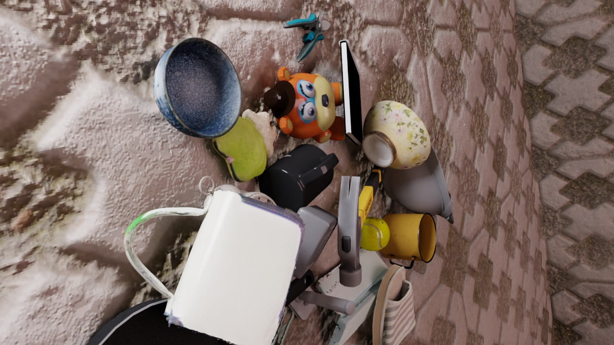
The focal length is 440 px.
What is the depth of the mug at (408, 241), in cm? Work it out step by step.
Edge pixels: (379, 250), (435, 250)
Physical size ≈ 11.5 cm
Apparent size = 435 − 379 = 56 px
Distance from the camera = focal length × physical size / apparent size = 440 × 11.5 / 56 = 90.4 cm
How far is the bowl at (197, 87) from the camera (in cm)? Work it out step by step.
Edge pixels: (197, 38), (197, 137)
Physical size ≈ 11.7 cm
Apparent size = 137 − 38 = 99 px
Distance from the camera = focal length × physical size / apparent size = 440 × 11.7 / 99 = 52.0 cm
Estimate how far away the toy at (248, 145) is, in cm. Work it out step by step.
Edge pixels: (228, 169), (275, 126)
Physical size ≈ 8.8 cm
Apparent size = √((275 − 228)² + (169 − 126)²) = 64 px
Distance from the camera = focal length × physical size / apparent size = 440 × 8.8 / 64 = 60.5 cm
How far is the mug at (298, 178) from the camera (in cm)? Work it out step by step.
Edge pixels: (277, 205), (332, 153)
Physical size ≈ 11.1 cm
Apparent size = √((332 − 277)² + (205 − 153)²) = 76 px
Distance from the camera = focal length × physical size / apparent size = 440 × 11.1 / 76 = 64.3 cm
